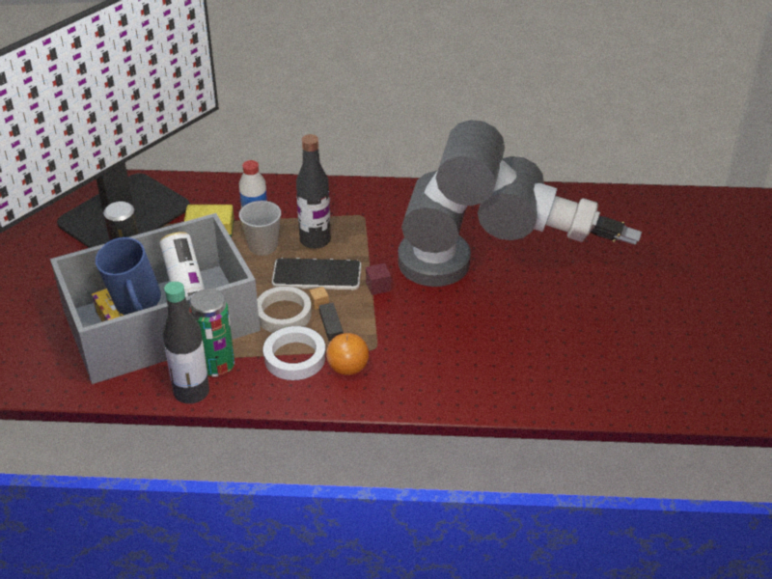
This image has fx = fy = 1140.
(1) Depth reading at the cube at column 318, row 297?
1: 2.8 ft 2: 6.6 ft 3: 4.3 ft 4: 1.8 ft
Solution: 2
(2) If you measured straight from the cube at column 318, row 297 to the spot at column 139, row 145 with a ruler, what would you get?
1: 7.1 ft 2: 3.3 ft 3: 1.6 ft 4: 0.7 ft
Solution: 3
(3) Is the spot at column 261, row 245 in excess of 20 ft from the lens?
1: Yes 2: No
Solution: 2
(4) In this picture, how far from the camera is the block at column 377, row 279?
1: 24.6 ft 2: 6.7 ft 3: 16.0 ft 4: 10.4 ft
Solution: 2
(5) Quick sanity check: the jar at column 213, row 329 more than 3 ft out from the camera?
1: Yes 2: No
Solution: 1
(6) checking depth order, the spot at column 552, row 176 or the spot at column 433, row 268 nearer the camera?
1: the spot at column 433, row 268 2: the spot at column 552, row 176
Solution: 1
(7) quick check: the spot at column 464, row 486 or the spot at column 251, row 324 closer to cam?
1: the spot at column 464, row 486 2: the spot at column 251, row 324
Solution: 2
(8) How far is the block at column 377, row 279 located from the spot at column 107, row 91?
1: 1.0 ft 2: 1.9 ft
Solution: 2
